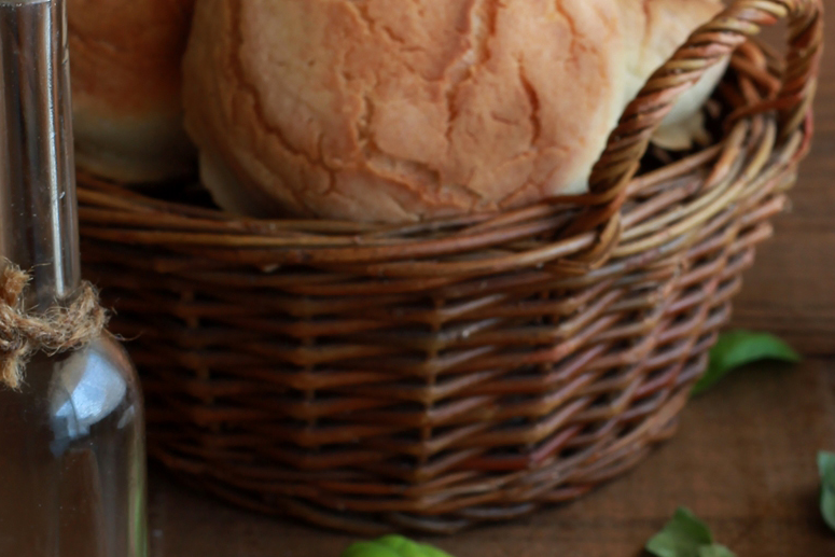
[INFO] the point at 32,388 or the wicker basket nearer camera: The point at 32,388.
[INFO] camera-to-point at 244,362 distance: 0.78 m.
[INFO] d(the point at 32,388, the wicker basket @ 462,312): 0.17 m.
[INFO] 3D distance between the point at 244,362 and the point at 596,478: 0.14 m.
